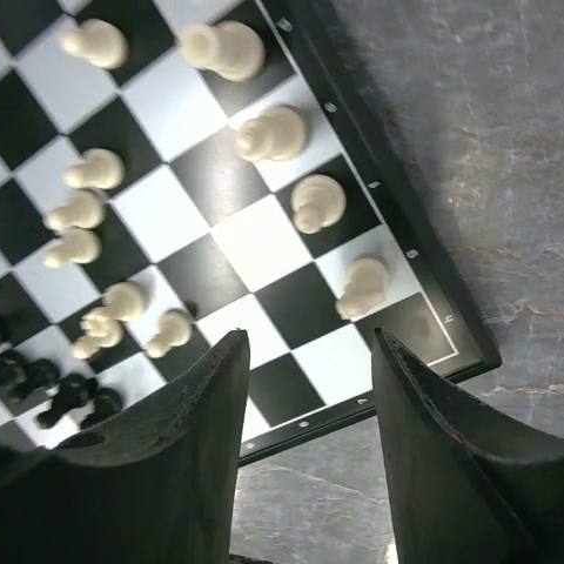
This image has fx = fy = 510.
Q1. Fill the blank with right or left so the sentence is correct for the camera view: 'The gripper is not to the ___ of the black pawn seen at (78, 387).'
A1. left

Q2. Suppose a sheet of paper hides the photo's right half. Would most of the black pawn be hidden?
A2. no

